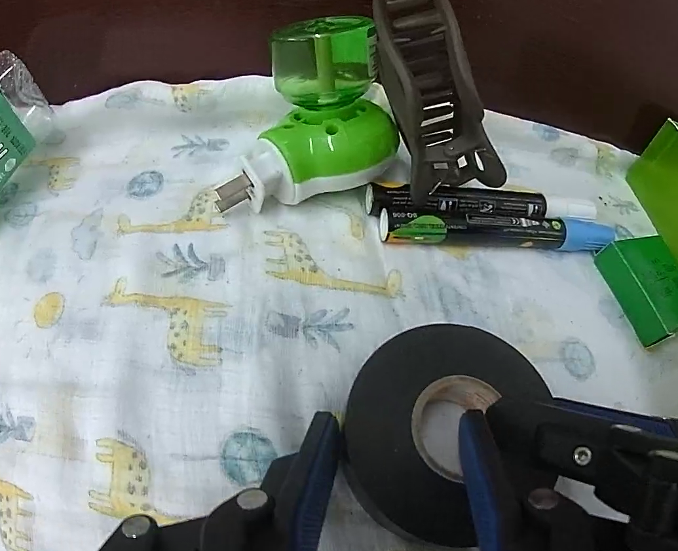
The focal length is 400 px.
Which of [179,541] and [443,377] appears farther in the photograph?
[443,377]

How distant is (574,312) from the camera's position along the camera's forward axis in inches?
6.64

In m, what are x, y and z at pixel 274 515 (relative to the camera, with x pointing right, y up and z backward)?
(-0.015, -0.047, -0.069)

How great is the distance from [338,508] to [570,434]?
0.240 feet

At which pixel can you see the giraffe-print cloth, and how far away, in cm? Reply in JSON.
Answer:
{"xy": [77, 353], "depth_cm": 13.0}

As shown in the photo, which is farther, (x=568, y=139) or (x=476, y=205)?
(x=568, y=139)

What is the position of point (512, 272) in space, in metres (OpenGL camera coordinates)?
(0.081, 0.002, -0.177)

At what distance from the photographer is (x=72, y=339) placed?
133 mm

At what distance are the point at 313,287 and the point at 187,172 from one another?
0.097 meters

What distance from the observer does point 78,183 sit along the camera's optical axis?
184 millimetres

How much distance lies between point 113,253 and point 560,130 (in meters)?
0.276

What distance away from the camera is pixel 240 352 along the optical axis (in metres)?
0.139

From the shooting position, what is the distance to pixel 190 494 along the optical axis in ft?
0.350

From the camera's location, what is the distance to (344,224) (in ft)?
0.593

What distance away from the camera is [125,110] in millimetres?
188

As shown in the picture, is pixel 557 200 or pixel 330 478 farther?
pixel 557 200

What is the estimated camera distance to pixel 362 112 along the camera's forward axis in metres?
0.168

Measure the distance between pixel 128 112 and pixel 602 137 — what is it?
31.7 centimetres
